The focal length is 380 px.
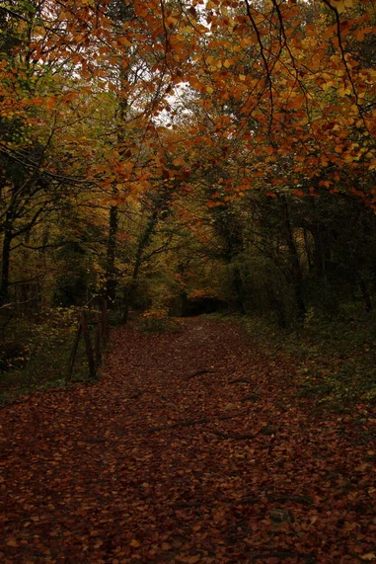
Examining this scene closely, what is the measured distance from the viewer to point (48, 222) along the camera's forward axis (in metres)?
13.6

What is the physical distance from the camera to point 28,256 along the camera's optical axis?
1460cm

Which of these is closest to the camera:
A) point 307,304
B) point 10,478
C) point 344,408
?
point 10,478

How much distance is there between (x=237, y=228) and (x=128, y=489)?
38.1 ft

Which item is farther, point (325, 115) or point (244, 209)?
point (244, 209)

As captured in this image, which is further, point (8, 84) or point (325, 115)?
point (8, 84)

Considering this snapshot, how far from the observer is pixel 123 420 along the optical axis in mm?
8016

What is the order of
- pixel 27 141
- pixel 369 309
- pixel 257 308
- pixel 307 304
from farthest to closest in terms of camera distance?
pixel 257 308 > pixel 307 304 > pixel 369 309 > pixel 27 141

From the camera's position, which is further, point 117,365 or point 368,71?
point 117,365

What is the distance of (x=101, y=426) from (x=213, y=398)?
8.74 ft

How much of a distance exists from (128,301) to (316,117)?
13.7m

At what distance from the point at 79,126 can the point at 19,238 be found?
652cm

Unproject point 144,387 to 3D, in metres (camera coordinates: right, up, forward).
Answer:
(-1.16, -2.82, 10.26)

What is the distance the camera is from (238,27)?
3939 millimetres

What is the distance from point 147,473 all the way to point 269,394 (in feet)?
11.8

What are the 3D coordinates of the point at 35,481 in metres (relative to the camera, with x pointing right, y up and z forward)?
(-2.22, -2.89, 5.55)

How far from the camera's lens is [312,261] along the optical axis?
17.7 meters

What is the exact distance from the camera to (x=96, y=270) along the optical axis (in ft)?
56.1

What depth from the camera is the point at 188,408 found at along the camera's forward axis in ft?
27.9

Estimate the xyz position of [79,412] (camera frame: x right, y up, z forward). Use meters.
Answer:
(-2.35, -2.81, 8.29)

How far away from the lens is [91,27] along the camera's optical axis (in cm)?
469

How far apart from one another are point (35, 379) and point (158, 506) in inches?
293

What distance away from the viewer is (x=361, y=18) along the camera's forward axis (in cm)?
367
